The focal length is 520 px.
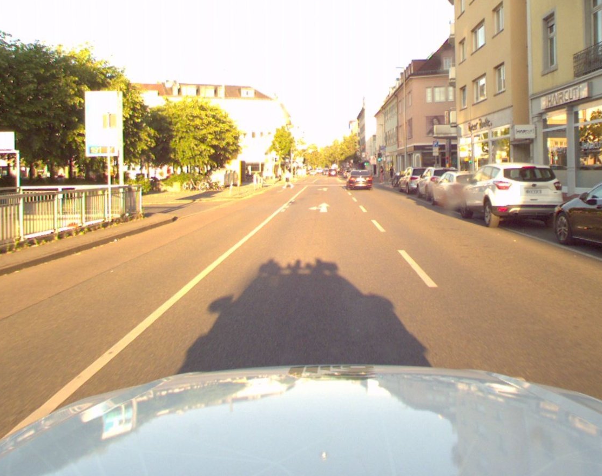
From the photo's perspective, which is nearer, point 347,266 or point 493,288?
point 493,288

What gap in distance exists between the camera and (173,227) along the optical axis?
15.8 meters

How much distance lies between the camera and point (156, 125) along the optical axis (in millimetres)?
37287

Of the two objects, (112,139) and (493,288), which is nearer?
(493,288)

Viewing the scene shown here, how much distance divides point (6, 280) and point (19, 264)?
119cm

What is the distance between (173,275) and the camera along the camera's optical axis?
26.6ft

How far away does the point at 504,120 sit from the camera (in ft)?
85.6

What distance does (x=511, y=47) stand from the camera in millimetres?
24428

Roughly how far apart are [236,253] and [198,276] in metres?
2.16

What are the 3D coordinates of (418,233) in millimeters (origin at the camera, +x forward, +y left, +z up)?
(12085, -2735, 129)

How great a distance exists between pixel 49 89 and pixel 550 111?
22.4 m

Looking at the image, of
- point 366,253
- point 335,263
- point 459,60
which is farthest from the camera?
point 459,60

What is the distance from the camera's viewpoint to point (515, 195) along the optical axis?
12.6 meters

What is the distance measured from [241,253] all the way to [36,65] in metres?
19.3

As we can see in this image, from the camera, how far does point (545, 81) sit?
20.8 meters

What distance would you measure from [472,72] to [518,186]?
21.6 meters

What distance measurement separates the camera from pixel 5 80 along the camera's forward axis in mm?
22359

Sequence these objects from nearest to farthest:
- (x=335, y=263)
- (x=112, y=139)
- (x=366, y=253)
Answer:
1. (x=335, y=263)
2. (x=366, y=253)
3. (x=112, y=139)

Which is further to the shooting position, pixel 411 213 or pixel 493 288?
pixel 411 213

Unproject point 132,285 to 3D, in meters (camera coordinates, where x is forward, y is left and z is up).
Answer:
(7.50, 2.30, -0.61)

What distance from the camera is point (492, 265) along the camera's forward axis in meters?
8.09

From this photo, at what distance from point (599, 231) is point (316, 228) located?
6.51 meters

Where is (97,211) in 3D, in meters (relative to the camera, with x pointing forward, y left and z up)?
(14.36, 5.43, 0.75)
